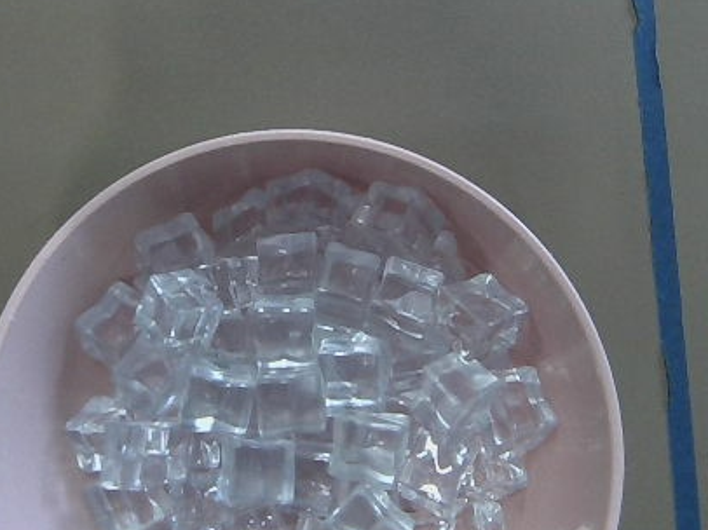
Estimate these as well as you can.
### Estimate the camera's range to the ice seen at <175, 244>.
0.307 m

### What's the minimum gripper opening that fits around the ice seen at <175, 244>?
0.018 m

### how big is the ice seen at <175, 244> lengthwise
0.027 m

